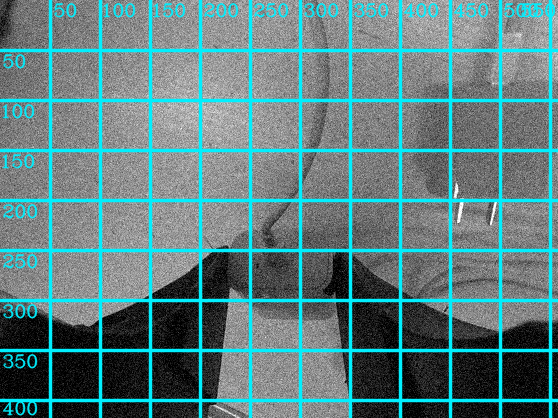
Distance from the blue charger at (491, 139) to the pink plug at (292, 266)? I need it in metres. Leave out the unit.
0.086
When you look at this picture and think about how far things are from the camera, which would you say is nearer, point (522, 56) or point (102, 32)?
point (522, 56)
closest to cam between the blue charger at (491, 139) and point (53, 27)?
blue charger at (491, 139)
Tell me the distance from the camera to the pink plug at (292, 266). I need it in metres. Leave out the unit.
0.133
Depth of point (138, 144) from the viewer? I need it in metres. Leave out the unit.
0.195
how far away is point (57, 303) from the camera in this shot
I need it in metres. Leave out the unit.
0.281
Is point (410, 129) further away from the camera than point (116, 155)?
Nope.
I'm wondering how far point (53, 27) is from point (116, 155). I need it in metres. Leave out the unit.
0.072
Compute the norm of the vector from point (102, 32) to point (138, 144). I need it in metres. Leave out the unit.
0.059
